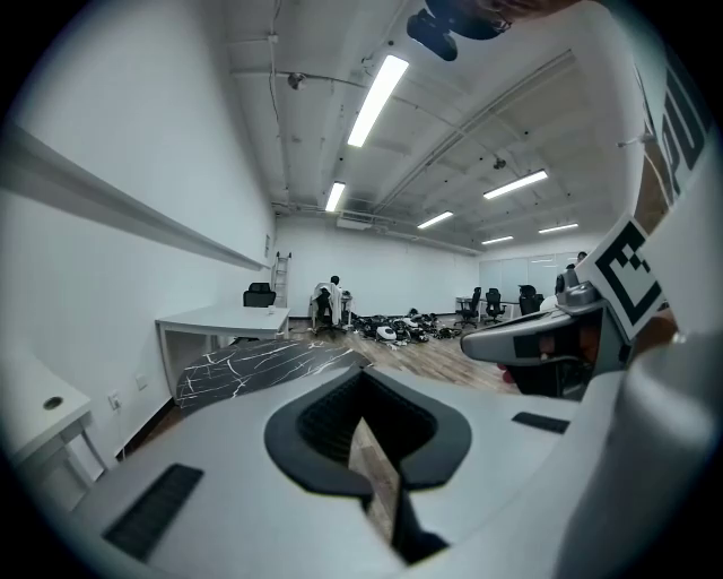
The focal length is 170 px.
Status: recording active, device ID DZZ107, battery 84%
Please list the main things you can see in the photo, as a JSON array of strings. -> ["gripper", "tables", "office chairs", "ladder", "ceiling lights", "pile of black and white items", "black-and-white square marker", "wall outlets"]
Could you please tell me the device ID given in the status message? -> DZZ107
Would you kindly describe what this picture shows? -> A wide-angle view past a grey and black gripper shows a white-walled room with tables, office chairs, a ladder and a pile of black and white items on the wood-look floor.
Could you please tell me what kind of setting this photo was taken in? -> An indoor office or workshop room
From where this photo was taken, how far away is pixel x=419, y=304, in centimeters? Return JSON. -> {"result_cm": 559}
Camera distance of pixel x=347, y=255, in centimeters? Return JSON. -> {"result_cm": 502}
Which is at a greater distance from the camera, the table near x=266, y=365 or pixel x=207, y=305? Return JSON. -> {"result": "pixel x=207, y=305"}
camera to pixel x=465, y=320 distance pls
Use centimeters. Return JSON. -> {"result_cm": 466}
